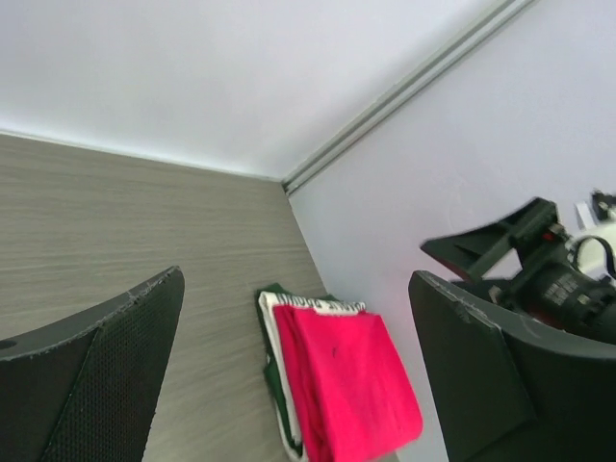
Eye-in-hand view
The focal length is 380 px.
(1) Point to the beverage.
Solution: No beverage in this image
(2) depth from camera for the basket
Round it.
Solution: Not in frame
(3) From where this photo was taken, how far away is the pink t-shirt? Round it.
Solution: 0.51 m
